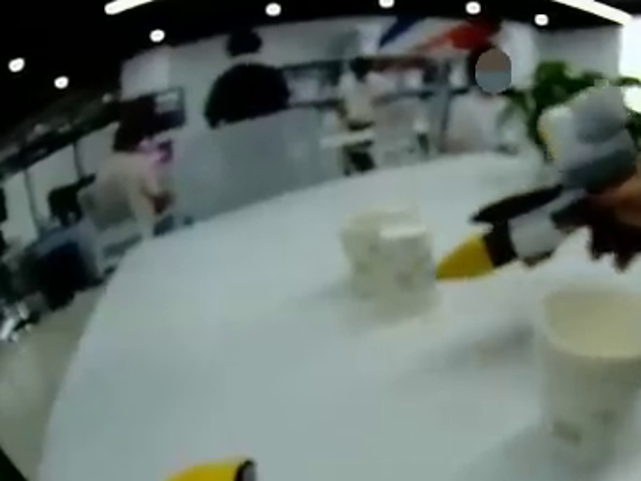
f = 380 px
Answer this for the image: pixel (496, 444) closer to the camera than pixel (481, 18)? yes
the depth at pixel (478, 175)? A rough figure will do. 97 cm
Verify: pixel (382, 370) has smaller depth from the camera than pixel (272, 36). yes
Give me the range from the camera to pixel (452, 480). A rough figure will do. 19 cm
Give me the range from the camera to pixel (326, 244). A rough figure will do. 65 cm
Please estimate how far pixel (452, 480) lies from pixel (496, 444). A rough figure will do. 4 cm
